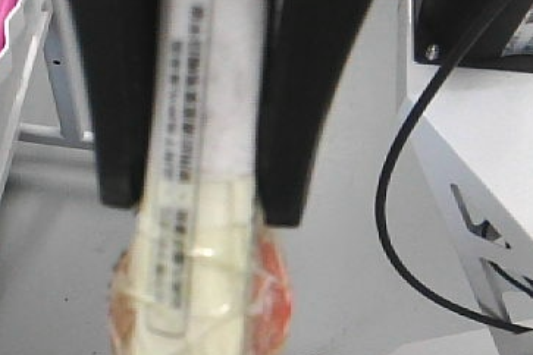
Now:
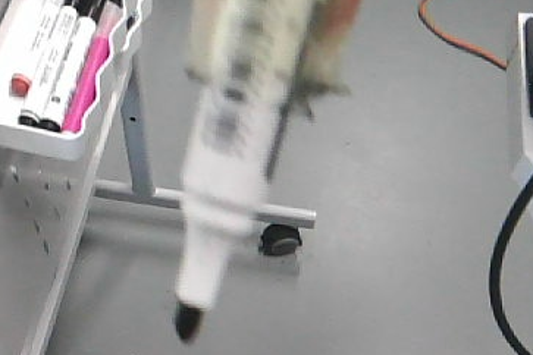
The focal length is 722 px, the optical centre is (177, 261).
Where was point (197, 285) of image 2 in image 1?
moved
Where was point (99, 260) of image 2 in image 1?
[30, 204]
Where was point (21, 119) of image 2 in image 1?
out of view
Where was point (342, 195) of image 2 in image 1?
hidden
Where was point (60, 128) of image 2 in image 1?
out of view
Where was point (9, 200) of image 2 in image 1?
out of view
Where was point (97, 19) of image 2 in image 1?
out of view
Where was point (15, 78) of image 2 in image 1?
out of view
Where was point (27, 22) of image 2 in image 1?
out of view
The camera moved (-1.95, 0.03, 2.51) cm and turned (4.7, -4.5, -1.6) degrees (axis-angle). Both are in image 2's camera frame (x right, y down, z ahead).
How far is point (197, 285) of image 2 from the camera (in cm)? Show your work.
In image 1: it moved, so can't triangulate
Estimated depth ≈ 12.1 cm
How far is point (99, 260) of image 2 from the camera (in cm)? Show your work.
In image 1: (30, 204)
Lens distortion: small
With the camera's turn undone = (30, 204) rotated by (-4.7, 4.5, 1.6) degrees = (89, 260)
Parallax in x = 89 - 99 = -10 px
Pixels from centre = 89 - 177 = -88 px
Depth = (focal length · move right - pixels from centre · move ahead) / parallax = (722 · (-1.95) - (-88) · 2.51) / (-10) = (-1407.9 - (-220.88)) / (-10) = -1187.02 / (-10) = 118.7 cm
